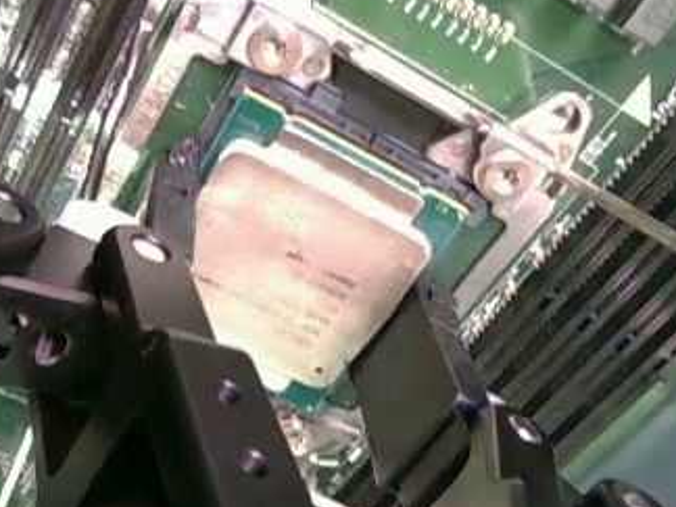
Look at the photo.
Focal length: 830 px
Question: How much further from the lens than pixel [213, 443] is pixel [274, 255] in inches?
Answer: 3

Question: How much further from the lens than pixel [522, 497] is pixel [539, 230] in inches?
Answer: 2

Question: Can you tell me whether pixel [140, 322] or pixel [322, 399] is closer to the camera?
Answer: pixel [140, 322]

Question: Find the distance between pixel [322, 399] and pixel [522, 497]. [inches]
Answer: 3

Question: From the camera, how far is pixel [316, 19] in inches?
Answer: 5

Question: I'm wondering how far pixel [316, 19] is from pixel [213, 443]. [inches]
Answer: 3

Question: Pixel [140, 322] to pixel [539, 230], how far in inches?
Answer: 4

